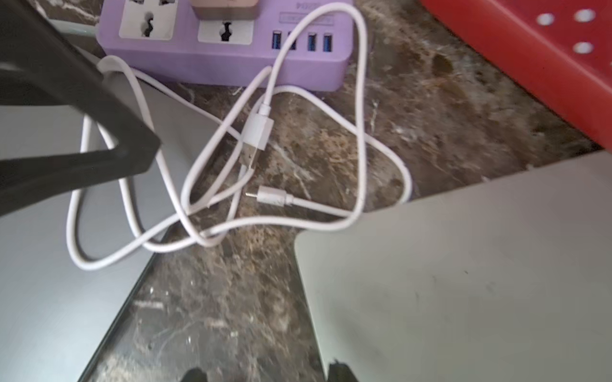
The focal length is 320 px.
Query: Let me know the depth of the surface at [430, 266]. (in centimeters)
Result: Approx. 19.1 cm
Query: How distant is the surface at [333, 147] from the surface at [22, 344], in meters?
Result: Approx. 0.210 m
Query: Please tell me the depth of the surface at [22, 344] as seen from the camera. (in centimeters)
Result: Approx. 15.5 cm
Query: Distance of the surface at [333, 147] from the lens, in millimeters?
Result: Approx. 218 mm
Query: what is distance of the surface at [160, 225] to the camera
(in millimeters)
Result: Approx. 176 mm
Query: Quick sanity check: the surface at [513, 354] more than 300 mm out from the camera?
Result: No
